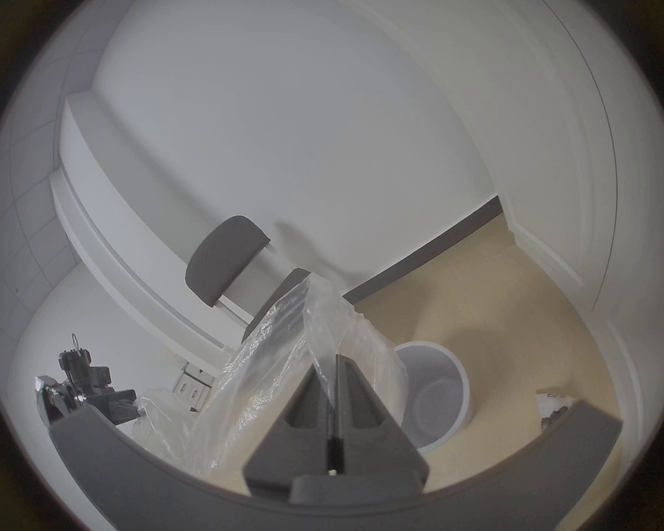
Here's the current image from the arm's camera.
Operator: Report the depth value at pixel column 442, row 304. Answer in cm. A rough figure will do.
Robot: 61
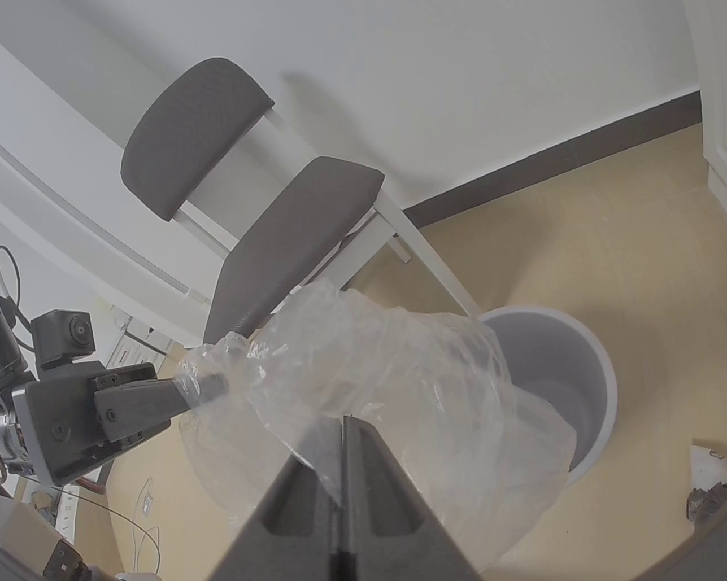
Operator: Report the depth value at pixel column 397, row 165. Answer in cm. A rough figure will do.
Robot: 79
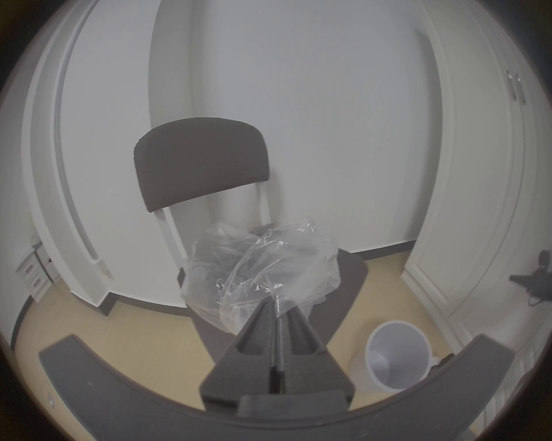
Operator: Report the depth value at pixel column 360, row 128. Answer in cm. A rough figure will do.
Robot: 55
